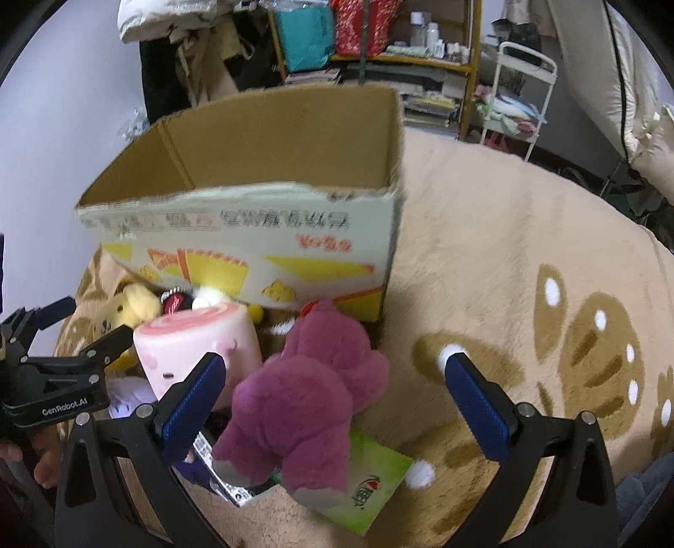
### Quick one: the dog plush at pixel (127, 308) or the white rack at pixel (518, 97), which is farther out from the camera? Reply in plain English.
As for the white rack at pixel (518, 97) and the dog plush at pixel (127, 308), the farther away is the white rack.

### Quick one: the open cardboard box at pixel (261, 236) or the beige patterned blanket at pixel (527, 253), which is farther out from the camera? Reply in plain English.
As for the beige patterned blanket at pixel (527, 253) and the open cardboard box at pixel (261, 236), the farther away is the beige patterned blanket.

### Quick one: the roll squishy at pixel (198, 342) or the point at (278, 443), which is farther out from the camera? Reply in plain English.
As for the point at (278, 443) and the roll squishy at pixel (198, 342), the farther away is the roll squishy at pixel (198, 342).

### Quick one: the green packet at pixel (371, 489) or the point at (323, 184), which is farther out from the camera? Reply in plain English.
As for the point at (323, 184) and the green packet at pixel (371, 489), the farther away is the point at (323, 184).

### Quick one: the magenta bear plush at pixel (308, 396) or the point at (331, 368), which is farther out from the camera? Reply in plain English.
As for the point at (331, 368) and the magenta bear plush at pixel (308, 396), the farther away is the point at (331, 368).

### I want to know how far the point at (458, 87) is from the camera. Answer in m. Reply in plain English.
The point at (458, 87) has a depth from the camera of 0.677 meters.

